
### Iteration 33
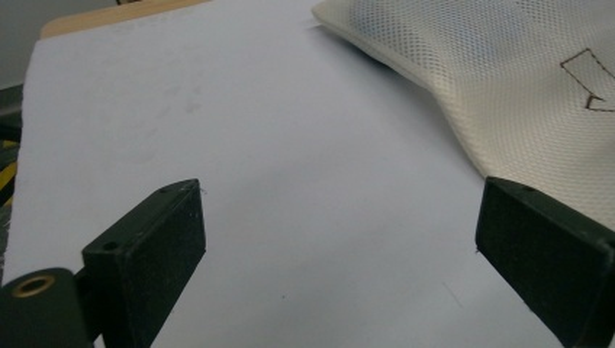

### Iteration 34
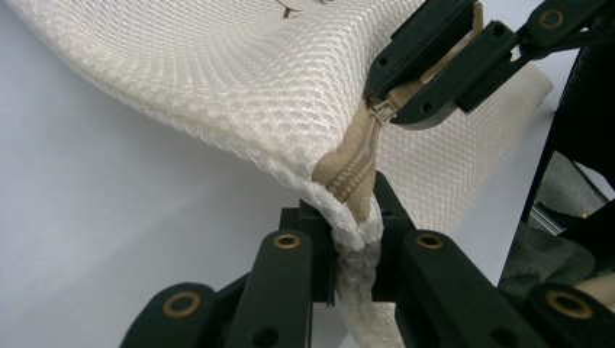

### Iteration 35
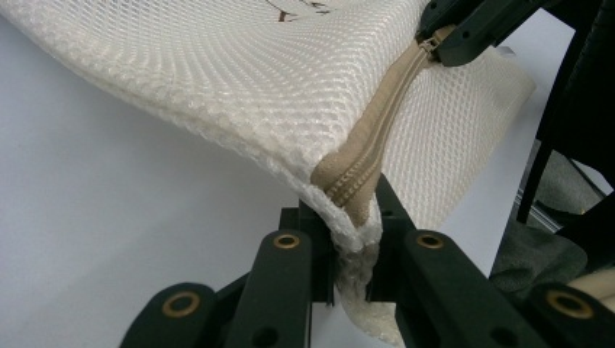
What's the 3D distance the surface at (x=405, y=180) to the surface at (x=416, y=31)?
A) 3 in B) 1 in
A) 3 in
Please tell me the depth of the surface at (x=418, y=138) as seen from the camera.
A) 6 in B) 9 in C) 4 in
A) 6 in
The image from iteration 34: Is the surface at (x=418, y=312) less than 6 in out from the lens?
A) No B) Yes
B) Yes
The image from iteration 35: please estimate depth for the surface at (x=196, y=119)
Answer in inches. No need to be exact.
3 in.
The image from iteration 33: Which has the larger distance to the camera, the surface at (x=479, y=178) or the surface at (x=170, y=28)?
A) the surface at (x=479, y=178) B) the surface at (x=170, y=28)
B) the surface at (x=170, y=28)
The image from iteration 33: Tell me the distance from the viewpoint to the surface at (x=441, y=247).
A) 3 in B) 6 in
B) 6 in
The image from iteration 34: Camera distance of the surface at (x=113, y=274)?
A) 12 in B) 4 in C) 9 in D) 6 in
B) 4 in
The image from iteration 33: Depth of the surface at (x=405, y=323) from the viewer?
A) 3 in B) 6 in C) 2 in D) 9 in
B) 6 in
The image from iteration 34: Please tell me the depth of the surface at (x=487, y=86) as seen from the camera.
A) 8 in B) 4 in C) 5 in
B) 4 in
